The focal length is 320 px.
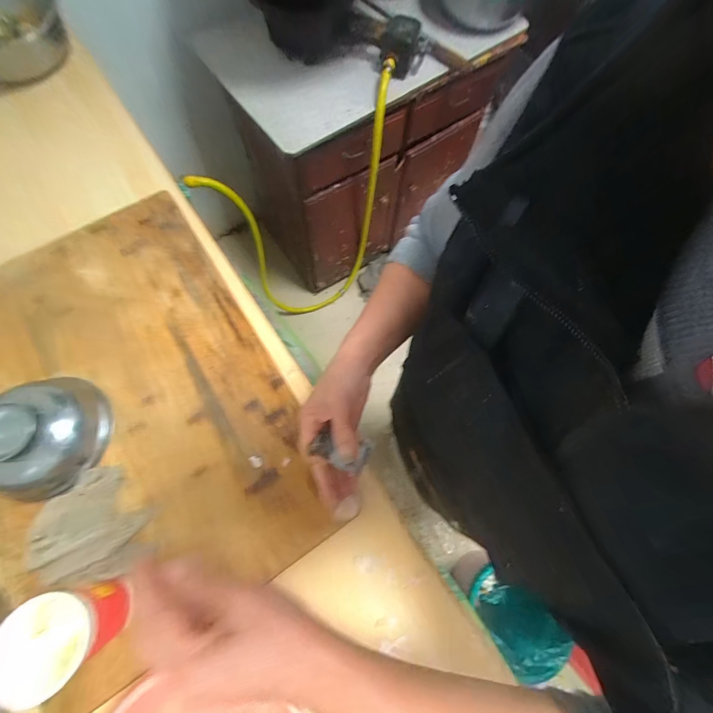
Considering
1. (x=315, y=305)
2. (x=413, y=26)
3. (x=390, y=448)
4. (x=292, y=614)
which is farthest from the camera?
(x=315, y=305)

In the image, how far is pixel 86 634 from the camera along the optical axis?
0.926ft

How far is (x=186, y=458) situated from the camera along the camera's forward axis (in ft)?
1.304

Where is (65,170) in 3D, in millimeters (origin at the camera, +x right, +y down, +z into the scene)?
(-512, -326, 569)

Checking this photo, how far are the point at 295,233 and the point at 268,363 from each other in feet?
2.513

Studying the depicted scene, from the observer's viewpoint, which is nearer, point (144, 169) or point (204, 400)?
point (204, 400)

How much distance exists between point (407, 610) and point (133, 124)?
0.844 m

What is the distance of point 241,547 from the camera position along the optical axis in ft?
1.205

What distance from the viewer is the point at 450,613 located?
1.194 ft

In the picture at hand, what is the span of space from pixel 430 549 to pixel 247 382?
3.361 feet

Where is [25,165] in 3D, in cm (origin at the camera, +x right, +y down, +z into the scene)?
(-57.7, -33.3, 56.4)

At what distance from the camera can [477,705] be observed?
19.7 cm

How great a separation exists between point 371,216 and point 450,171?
0.339 metres

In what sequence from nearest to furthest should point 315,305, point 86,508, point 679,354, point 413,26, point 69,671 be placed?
point 679,354 < point 69,671 < point 86,508 < point 413,26 < point 315,305

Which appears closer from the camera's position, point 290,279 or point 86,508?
point 86,508

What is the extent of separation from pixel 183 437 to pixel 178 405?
4.0cm

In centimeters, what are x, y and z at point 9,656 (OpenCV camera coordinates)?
(-28.1, 24.2, 26.2)

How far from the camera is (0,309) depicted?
0.454 m

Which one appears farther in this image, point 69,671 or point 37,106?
point 37,106

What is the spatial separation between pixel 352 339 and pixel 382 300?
0.056 metres

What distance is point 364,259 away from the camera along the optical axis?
1378 millimetres

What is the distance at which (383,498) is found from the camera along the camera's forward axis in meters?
0.404

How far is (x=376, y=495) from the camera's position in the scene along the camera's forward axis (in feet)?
1.321
